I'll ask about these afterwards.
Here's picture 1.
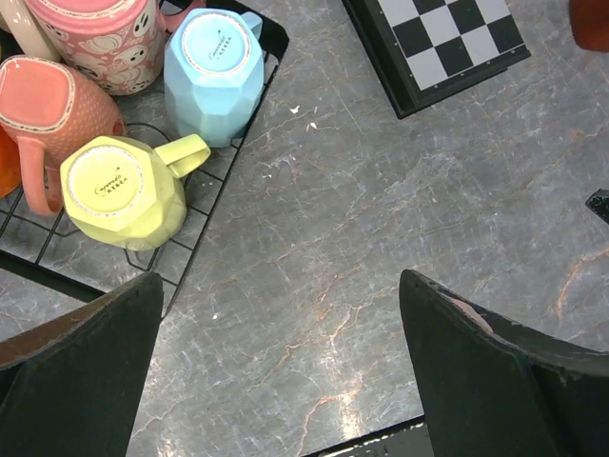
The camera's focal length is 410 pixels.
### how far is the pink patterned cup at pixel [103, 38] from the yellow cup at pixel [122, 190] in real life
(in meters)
roughly 0.11 m

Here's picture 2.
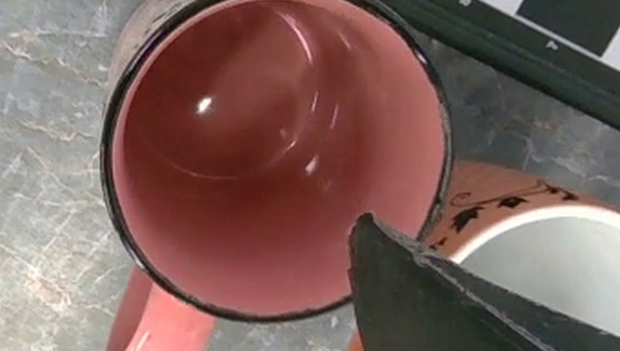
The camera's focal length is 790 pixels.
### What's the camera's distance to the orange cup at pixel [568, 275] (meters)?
The orange cup at pixel [568, 275] sits about 0.29 m away.

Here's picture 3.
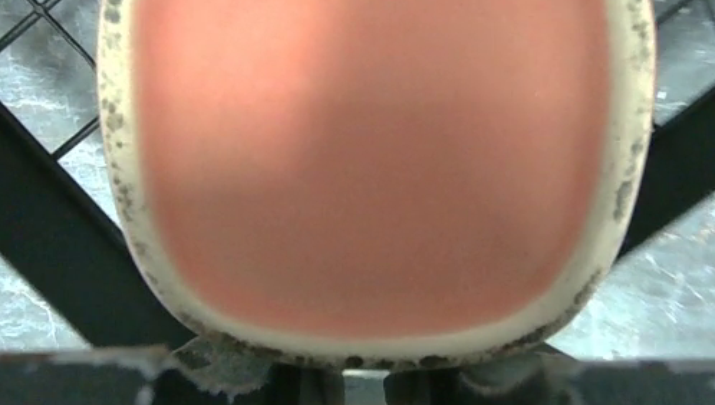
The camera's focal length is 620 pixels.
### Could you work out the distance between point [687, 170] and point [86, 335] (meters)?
They're about 0.18 m apart.

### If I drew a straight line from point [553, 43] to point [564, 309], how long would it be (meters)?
Close to 0.03 m.

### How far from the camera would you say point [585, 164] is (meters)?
Maybe 0.07 m.

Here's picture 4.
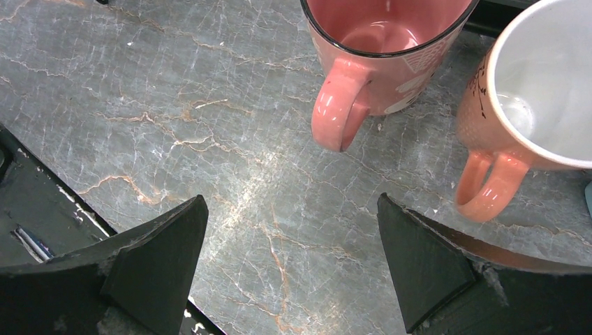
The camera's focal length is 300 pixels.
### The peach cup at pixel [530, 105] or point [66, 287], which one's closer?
Point [66, 287], by the look of it.

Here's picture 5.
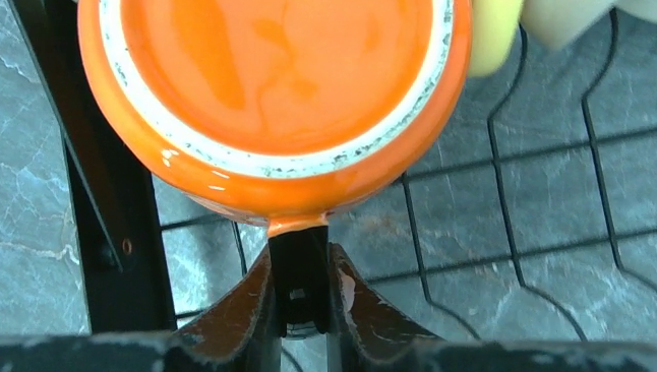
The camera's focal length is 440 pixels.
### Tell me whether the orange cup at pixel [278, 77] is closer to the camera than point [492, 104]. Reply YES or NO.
YES.

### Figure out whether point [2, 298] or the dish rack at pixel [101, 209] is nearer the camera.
I'd say the dish rack at pixel [101, 209].

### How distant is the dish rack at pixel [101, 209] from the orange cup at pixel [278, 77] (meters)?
It comes to 0.07 m.

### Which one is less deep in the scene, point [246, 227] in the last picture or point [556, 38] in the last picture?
Point [556, 38] in the last picture is nearer.

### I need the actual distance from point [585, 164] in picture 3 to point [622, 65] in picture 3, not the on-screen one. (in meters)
About 0.01 m apart.

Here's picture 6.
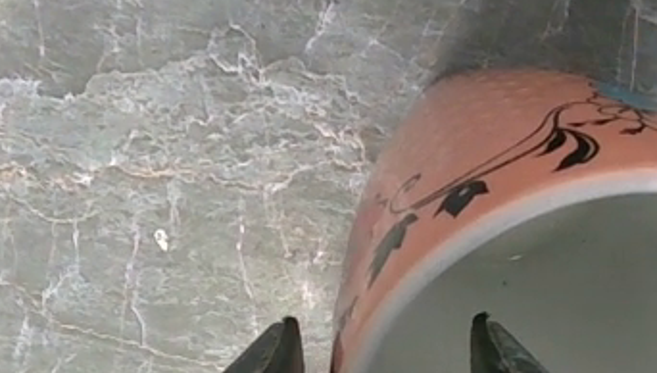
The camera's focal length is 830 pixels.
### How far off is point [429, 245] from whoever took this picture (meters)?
The camera is 0.10 m from point [429, 245].

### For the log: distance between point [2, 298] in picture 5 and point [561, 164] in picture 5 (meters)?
approx 0.27 m

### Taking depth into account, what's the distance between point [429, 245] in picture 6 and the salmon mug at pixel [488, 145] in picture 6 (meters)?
Roughly 0.02 m in a straight line.

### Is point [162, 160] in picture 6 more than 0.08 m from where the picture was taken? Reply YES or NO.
YES.

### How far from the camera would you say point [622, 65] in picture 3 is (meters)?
It's roughly 0.06 m from the lens.

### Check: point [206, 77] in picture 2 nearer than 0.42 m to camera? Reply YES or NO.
YES.

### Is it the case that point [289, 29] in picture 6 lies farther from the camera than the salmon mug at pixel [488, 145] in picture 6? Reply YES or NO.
YES.

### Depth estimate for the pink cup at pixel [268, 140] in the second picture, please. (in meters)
The pink cup at pixel [268, 140] in the second picture sits about 0.31 m away.

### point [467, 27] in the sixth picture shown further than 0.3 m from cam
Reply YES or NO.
NO.

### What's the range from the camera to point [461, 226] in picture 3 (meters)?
Roughly 0.07 m from the viewpoint.

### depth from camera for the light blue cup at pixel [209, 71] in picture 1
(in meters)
Close to 0.28 m.

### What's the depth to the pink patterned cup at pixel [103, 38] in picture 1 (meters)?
Roughly 0.27 m from the viewpoint.

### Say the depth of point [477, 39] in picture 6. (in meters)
It's 0.20 m away.

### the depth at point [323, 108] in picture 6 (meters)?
It's roughly 0.20 m from the lens.

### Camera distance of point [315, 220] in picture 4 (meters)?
It's about 0.26 m away.

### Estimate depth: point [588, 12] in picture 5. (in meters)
Roughly 0.12 m.

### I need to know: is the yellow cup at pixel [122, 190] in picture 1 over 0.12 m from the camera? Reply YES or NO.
YES.

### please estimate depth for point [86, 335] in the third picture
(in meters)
Close to 0.18 m.

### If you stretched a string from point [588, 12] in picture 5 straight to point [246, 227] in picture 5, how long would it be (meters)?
About 0.15 m, straight-line.

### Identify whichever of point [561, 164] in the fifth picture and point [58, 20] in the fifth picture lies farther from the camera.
My answer is point [561, 164] in the fifth picture.

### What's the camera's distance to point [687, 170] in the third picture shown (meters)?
The depth is 0.19 m.

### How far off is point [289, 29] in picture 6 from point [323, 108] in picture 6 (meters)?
Approximately 0.02 m.

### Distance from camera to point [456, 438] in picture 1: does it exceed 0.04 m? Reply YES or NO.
YES.

